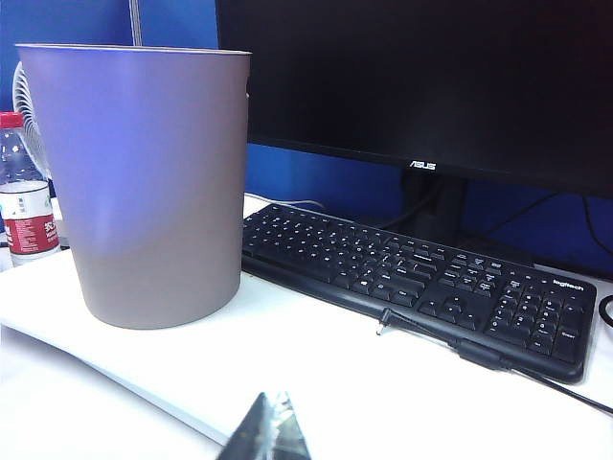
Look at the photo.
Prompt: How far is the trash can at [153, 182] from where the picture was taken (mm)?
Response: roughly 365 millimeters

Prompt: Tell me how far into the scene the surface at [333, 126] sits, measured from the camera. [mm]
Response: roughly 546 millimeters

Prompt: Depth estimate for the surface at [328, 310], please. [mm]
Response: roughly 466 millimeters

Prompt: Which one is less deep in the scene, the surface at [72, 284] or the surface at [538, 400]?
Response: the surface at [538, 400]

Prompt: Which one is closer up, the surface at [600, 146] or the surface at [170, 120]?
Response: the surface at [170, 120]

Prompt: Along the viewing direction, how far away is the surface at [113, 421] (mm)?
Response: roughly 339 millimeters

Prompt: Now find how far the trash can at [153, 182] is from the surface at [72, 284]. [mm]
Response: roughly 223 millimeters

